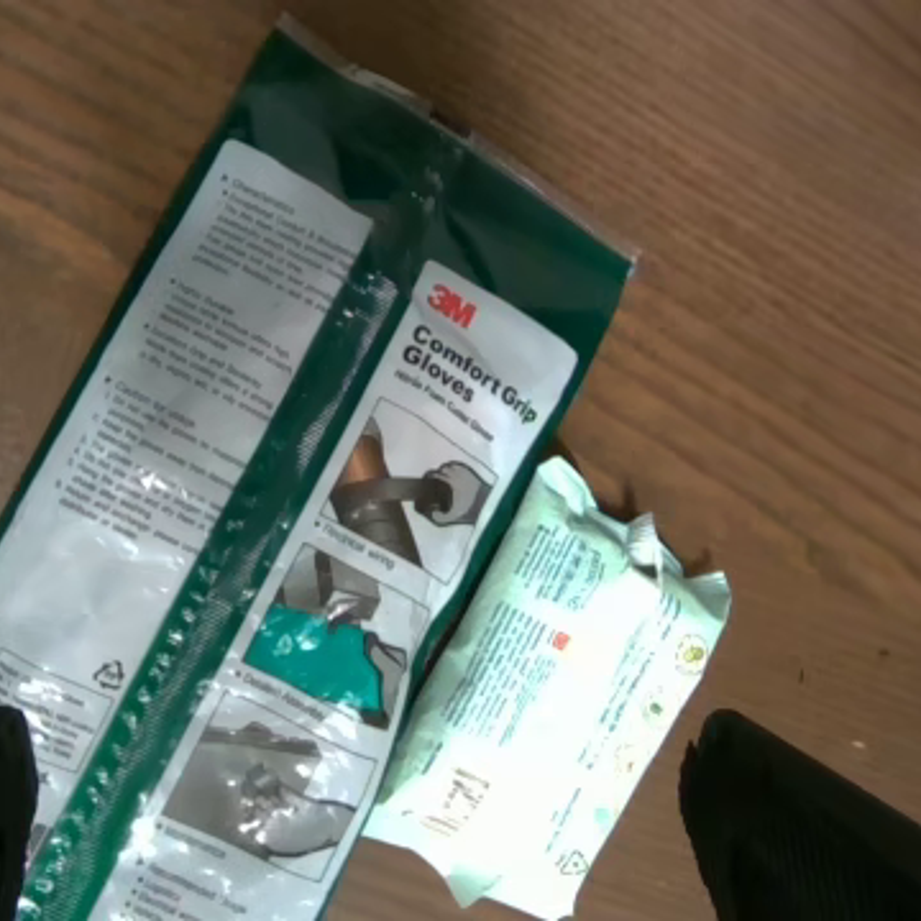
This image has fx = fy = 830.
Along the line the hand is pointing, how far ahead of the fingertips does the green packet at (208, 605) lie?
A. 5.7 centimetres
B. 12.4 centimetres

B

Must the jaws be moved left so they line up with the green packet at (208, 605)?
A. Yes
B. No

A

